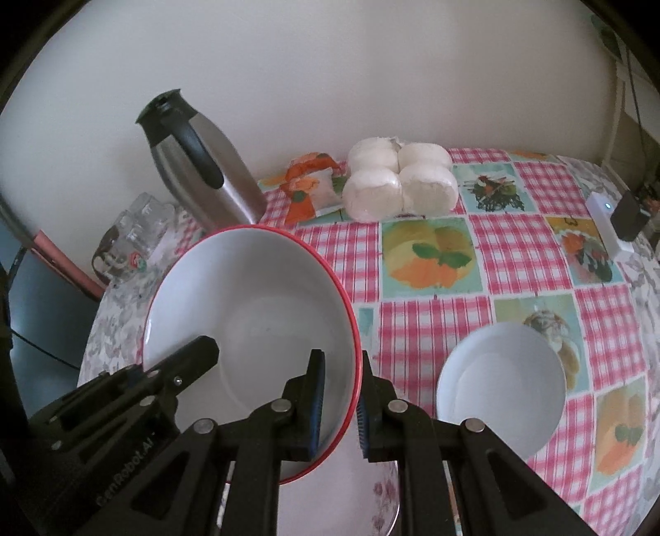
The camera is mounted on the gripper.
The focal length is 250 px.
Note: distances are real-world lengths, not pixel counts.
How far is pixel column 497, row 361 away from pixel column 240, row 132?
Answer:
The segment joining pixel column 497, row 361 and pixel column 240, row 132 has a length of 21.5 in.
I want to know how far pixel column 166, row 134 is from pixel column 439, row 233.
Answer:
Going straight from pixel column 166, row 134 to pixel column 439, row 233 covers 15.4 in.
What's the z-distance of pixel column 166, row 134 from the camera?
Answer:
The z-distance from the camera to pixel column 166, row 134 is 9.4 in.
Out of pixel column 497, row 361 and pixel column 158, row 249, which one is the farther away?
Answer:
Comparing pixel column 158, row 249 and pixel column 497, row 361, the more distant object is pixel column 158, row 249.
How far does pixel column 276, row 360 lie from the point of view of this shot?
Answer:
The picture puts pixel column 276, row 360 at a depth of 5.7 in.
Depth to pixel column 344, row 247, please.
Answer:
Pixel column 344, row 247 lies at roughly 12.5 in from the camera.
